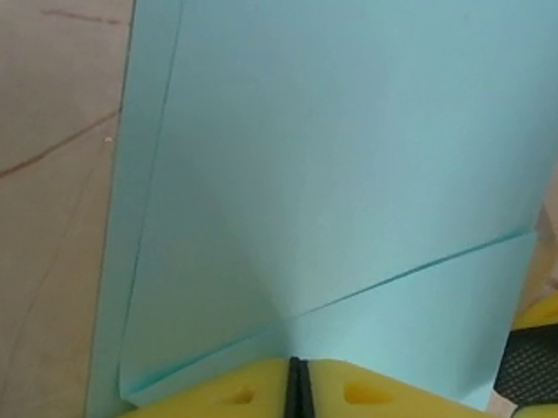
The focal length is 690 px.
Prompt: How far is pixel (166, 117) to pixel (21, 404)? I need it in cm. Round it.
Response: It's about 3 cm.

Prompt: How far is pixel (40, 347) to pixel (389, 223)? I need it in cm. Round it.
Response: It's about 5 cm.

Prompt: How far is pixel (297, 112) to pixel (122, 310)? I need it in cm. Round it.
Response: It's about 3 cm.

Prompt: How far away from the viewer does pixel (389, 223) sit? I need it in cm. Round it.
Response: Roughly 10 cm from the viewpoint.

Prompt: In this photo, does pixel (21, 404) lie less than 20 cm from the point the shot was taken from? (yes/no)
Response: Yes

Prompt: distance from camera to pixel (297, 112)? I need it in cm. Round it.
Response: Maybe 8 cm.

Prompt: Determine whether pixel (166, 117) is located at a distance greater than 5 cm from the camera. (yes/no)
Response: Yes

